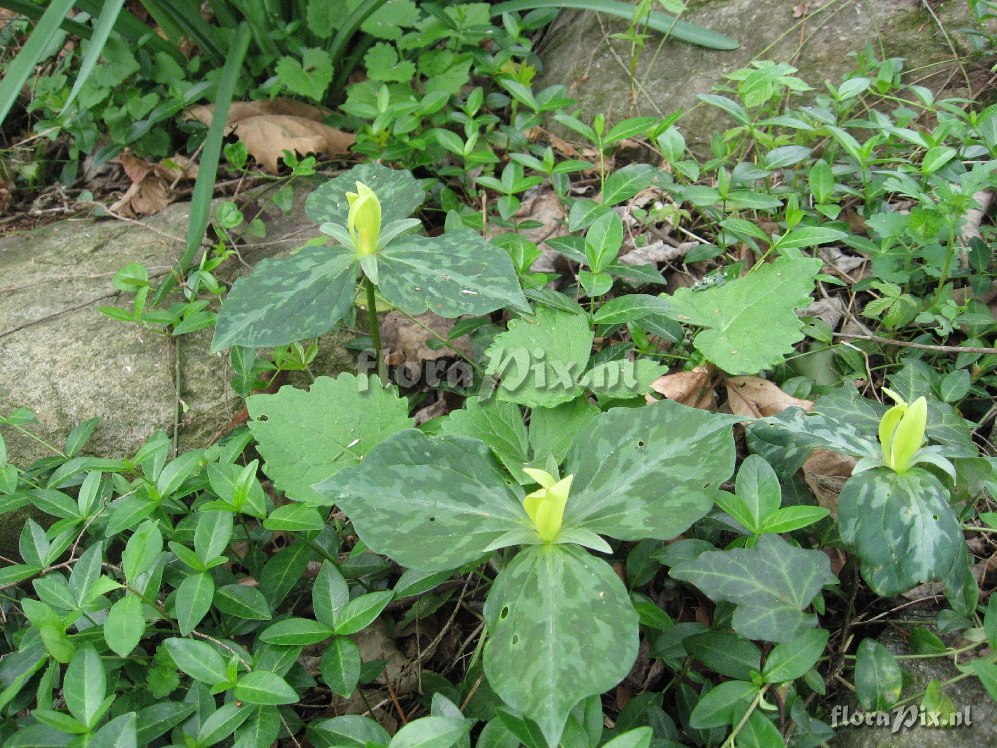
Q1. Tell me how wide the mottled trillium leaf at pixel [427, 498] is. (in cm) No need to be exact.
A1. Roughly 6 centimetres.

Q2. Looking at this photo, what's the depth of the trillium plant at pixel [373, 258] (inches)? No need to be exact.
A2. 16 inches.

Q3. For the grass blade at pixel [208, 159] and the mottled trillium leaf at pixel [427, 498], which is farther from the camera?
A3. The grass blade is the farther one.

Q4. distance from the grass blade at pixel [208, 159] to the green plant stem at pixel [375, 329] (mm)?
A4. Roughly 211 millimetres in a straight line.

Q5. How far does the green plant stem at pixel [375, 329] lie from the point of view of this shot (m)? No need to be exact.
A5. Depth: 0.45 metres.

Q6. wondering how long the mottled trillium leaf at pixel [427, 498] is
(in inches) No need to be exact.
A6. I make the mottled trillium leaf at pixel [427, 498] about 4 inches.

